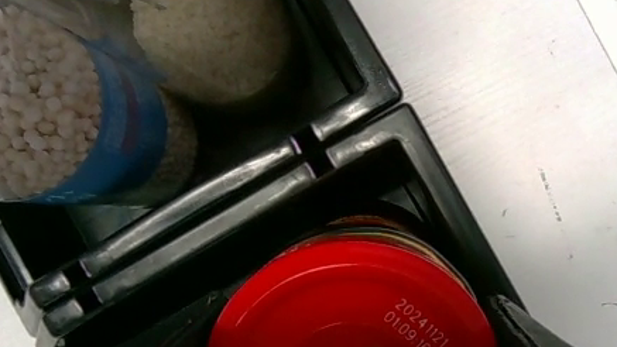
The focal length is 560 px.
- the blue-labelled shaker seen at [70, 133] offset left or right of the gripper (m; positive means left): +0.083
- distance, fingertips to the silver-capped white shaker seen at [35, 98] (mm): 98
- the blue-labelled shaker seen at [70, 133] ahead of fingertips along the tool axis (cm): 4.2
